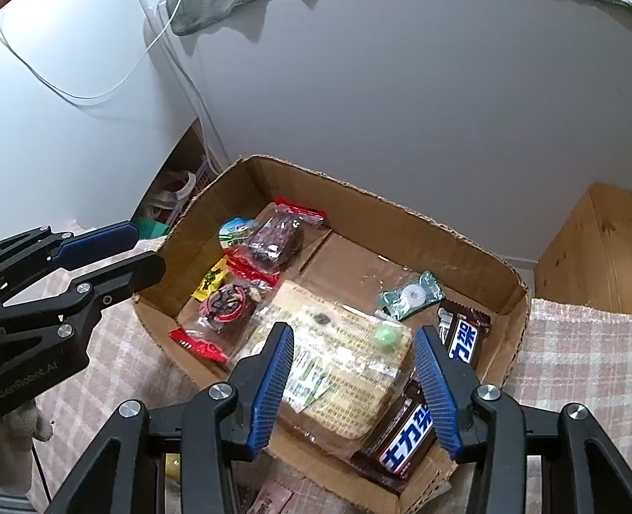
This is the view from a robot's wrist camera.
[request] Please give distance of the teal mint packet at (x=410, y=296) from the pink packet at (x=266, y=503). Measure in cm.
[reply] 19.6 cm
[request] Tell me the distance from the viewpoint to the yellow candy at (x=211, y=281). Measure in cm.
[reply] 27.1 cm
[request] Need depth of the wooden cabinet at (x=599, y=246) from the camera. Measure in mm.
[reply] 452 mm
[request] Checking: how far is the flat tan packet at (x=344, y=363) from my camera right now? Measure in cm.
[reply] 18.7 cm
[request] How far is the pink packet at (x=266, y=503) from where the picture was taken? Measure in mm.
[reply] 181 mm
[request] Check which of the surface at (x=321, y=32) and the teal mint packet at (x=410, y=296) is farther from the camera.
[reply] the surface at (x=321, y=32)
